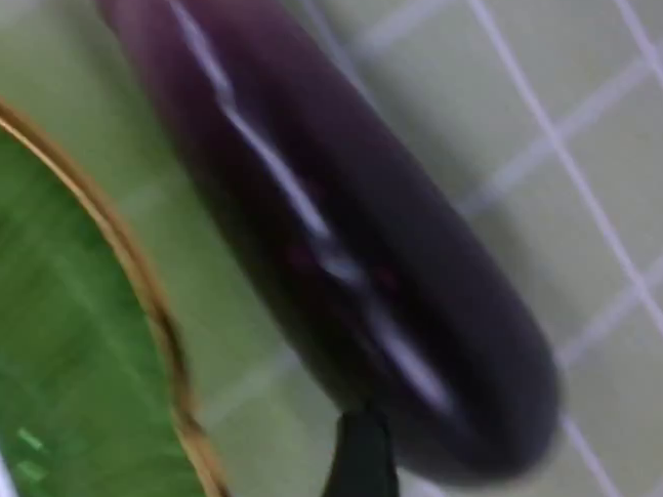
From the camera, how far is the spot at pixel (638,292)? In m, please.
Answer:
0.266 m
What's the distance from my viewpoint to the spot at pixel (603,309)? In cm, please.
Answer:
26.0 cm
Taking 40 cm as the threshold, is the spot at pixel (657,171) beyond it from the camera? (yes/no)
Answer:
no
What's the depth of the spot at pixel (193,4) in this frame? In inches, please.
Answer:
6.8 in
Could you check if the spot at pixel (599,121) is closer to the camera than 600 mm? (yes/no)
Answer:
yes
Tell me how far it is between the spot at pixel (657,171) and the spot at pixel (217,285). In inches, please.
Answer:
5.4 in
